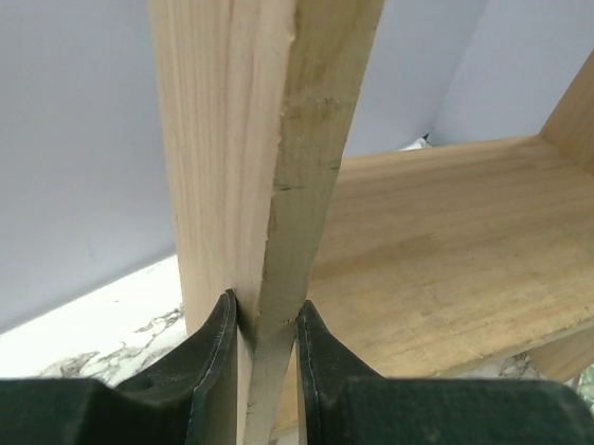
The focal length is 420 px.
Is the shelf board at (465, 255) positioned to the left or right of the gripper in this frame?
right

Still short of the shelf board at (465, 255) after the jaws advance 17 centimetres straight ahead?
no

